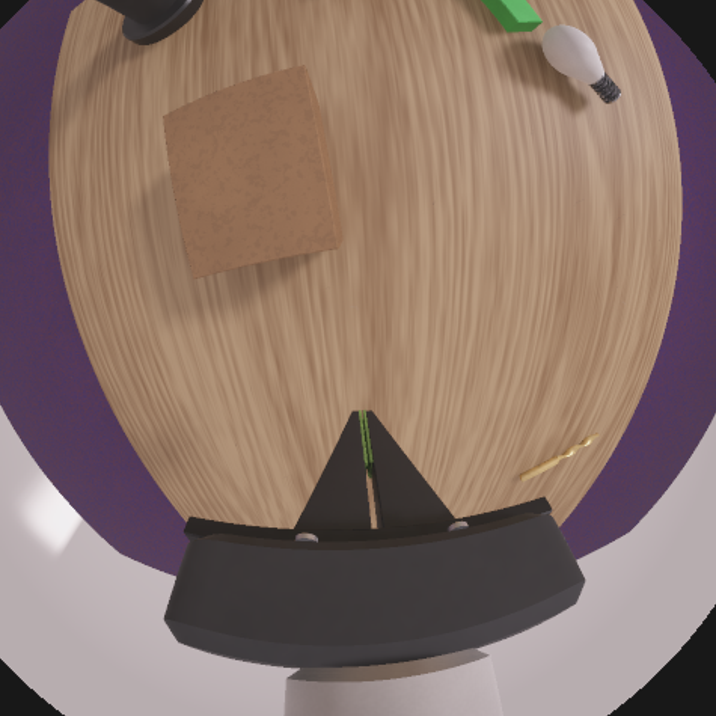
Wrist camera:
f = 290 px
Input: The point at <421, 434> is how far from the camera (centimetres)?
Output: 29.9 cm
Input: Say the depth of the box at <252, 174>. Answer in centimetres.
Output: 12.4 cm
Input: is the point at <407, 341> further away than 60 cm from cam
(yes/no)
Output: no
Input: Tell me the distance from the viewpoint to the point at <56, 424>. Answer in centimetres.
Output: 136.4 cm
